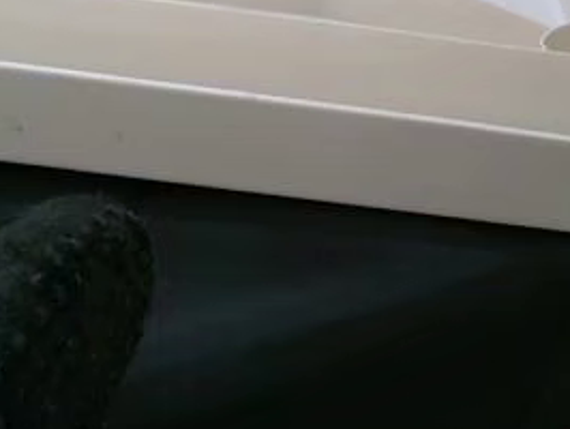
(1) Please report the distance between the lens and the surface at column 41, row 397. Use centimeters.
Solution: 7.5 cm
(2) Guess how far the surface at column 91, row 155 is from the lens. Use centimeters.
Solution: 24.0 cm
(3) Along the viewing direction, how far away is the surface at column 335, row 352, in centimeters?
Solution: 22.2 cm
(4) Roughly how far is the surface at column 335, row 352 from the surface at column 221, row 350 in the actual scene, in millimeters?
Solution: 28 mm
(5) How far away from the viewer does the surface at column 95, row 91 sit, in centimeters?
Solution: 22.7 cm
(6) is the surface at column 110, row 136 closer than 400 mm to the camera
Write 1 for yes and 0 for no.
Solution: 1
